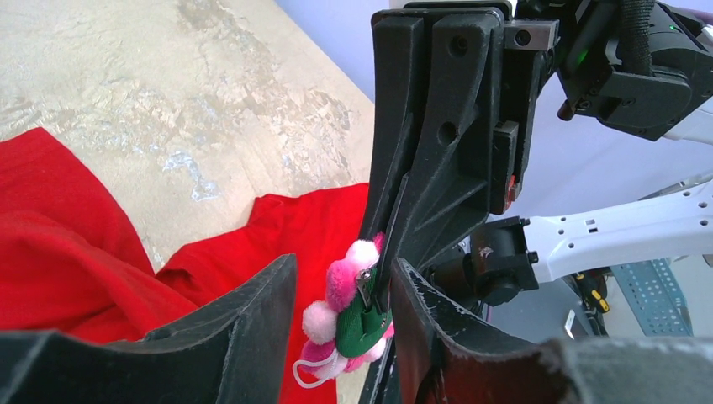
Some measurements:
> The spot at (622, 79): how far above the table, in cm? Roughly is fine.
It's 31 centimetres up.
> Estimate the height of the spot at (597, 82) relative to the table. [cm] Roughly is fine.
Its height is 30 centimetres.
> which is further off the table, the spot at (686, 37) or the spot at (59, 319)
It's the spot at (686, 37).
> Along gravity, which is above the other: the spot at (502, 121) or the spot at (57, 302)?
The spot at (502, 121) is higher.
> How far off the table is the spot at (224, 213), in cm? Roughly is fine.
Its height is 0 centimetres.
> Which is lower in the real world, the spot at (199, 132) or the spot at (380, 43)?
It's the spot at (199, 132).
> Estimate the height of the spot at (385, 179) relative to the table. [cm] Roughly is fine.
Its height is 23 centimetres.
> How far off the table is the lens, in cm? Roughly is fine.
The camera is at 32 centimetres.
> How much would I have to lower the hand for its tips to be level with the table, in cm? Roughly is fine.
The tips are 21 centimetres up.
